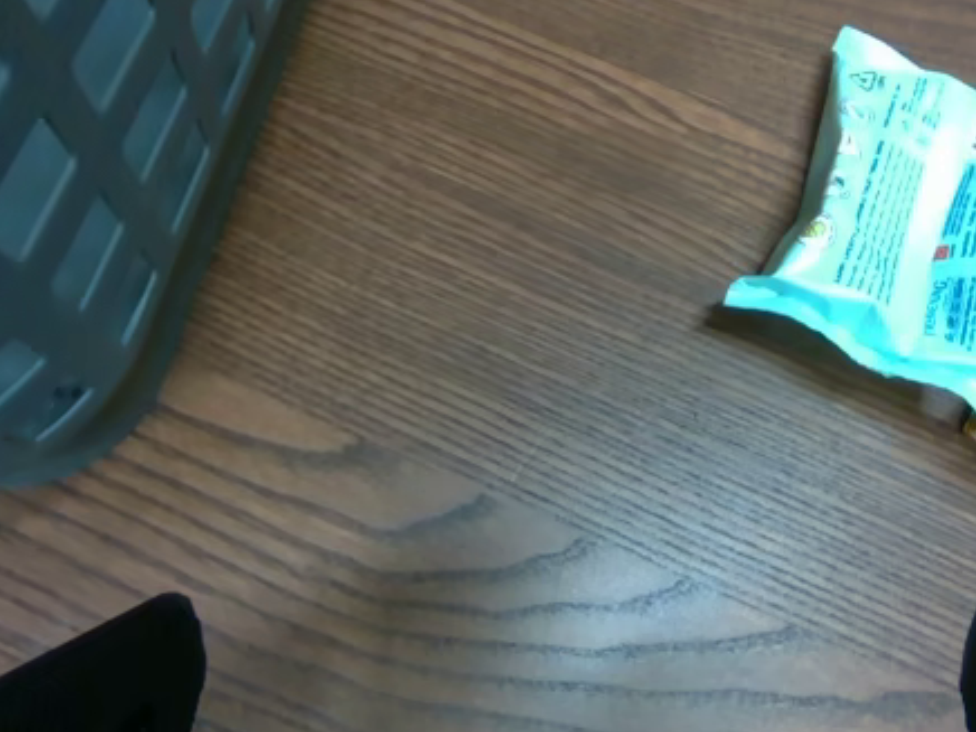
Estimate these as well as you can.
- fingertip distance (the teal packet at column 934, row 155): 21.1 centimeters.
- forward gap from the gripper tips along the gripper's pointing direction to the large grey plastic basket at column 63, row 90: 6.0 centimeters.
- gripper lateral delta to the large grey plastic basket: Left 8.5 centimeters.
- Cam-frame end effector up/down to face the large grey plastic basket: Up.
